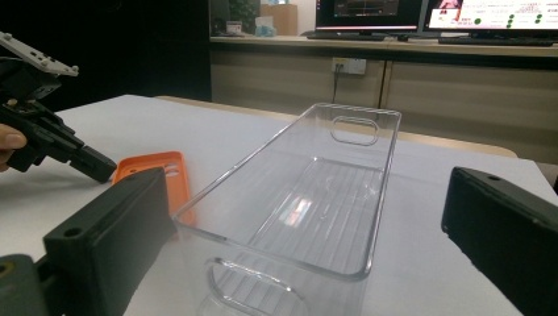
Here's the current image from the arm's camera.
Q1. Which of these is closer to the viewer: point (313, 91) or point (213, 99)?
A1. Point (313, 91).

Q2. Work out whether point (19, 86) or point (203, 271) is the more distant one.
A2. Point (19, 86).

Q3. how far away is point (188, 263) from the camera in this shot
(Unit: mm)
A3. About 152 mm.

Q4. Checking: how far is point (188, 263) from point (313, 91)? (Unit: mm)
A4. About 1540 mm.

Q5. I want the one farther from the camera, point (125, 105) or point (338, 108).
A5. Point (125, 105).

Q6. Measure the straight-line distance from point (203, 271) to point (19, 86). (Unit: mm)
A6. About 271 mm.

